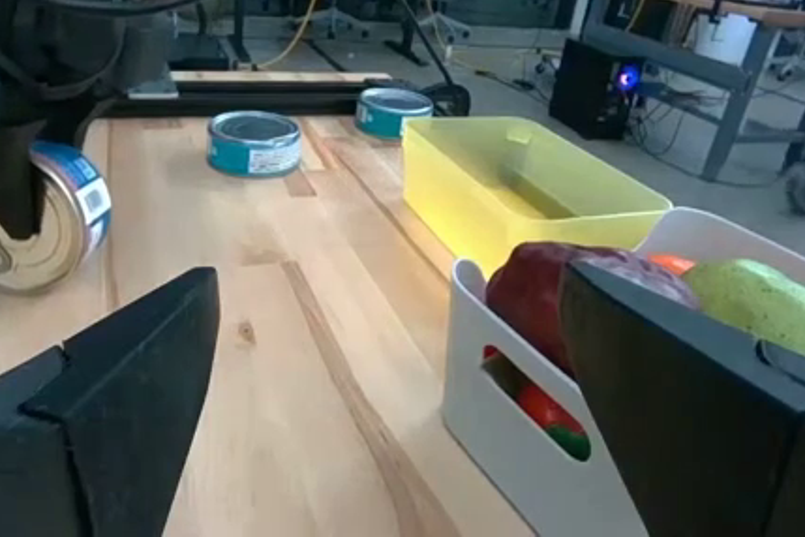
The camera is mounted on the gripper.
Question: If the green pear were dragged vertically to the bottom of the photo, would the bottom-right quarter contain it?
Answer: Yes.

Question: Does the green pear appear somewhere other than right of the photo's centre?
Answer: No.

